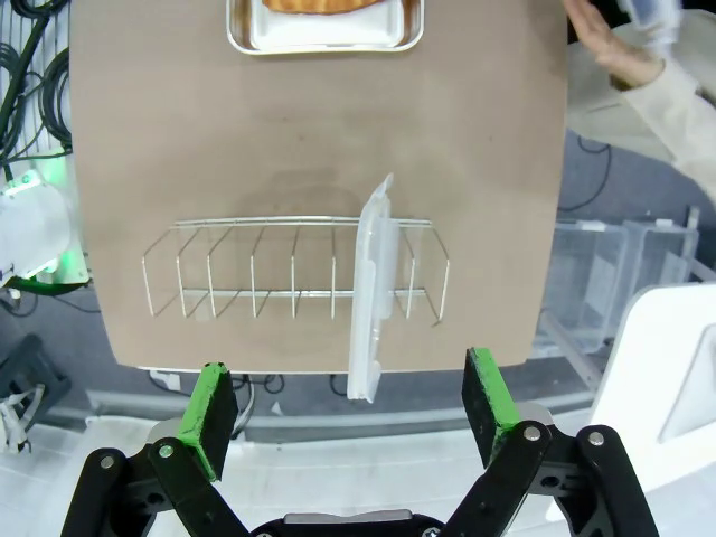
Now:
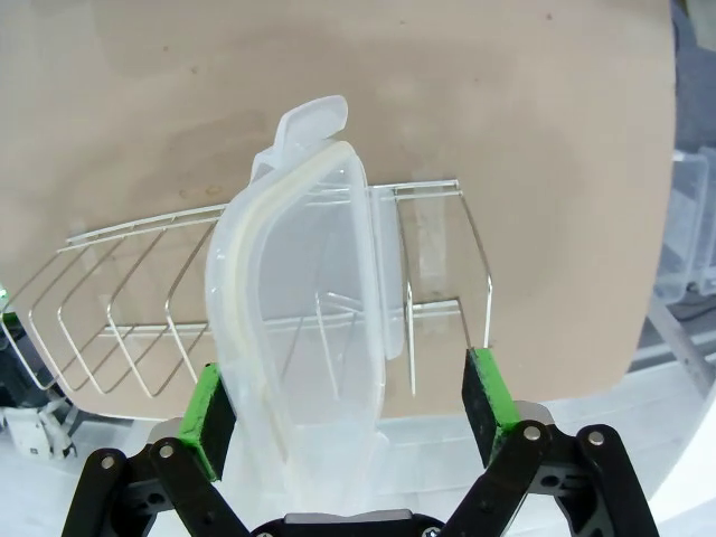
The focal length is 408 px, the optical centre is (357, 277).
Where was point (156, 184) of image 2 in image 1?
[259, 197]
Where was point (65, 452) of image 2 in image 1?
[20, 447]
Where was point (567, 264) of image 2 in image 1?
[488, 274]
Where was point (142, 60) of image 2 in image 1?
[269, 123]
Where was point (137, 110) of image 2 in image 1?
[258, 151]
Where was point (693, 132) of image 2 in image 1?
[618, 208]
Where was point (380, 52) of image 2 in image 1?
[403, 149]
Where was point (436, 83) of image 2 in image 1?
[428, 169]
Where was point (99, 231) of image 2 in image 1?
[205, 220]
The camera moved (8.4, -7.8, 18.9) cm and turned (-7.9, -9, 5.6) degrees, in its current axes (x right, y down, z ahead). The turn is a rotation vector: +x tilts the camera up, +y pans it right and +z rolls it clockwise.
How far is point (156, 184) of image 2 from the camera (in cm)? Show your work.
Match in image 1: (259, 197)
Lens distortion: too large to triangulate
Depth by eye ≈ 24.5 cm
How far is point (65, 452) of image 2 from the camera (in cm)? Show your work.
Match in image 1: (20, 447)
Lens distortion: too large to triangulate
Depth by eye ≈ 129.4 cm
